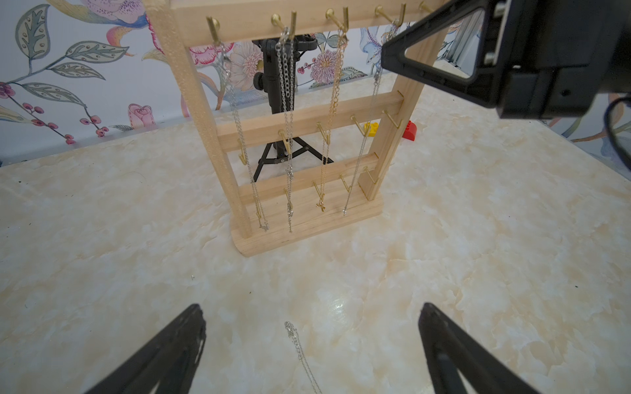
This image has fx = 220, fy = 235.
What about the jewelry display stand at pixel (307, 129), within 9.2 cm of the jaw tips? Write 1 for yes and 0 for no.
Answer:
0
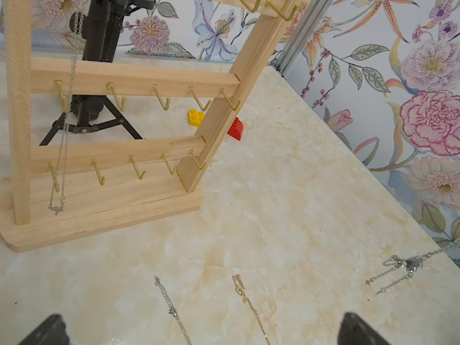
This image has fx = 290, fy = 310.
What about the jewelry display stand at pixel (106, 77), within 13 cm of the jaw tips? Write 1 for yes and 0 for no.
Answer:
0
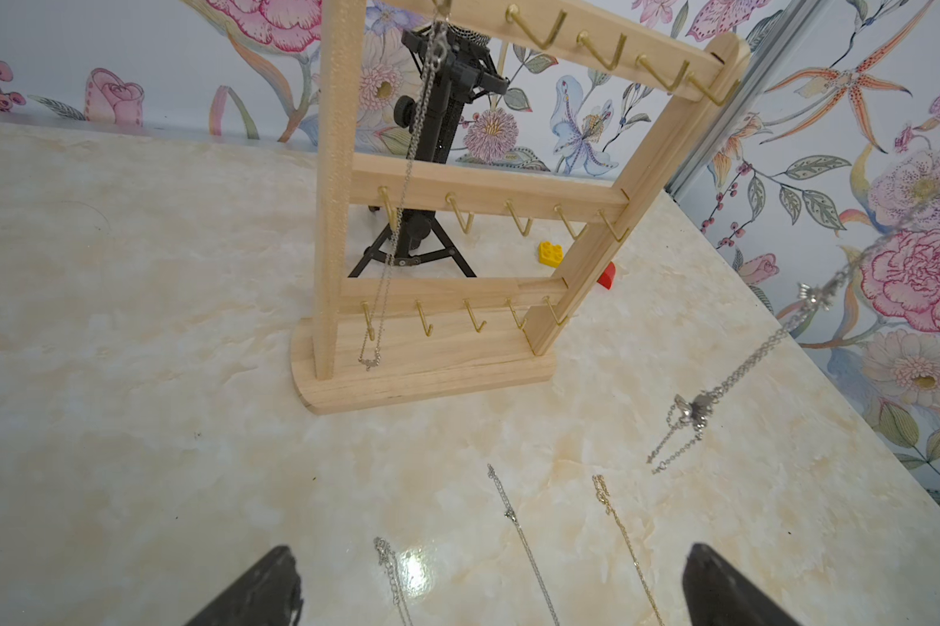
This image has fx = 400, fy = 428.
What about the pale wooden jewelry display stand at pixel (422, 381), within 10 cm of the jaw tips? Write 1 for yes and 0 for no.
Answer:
0
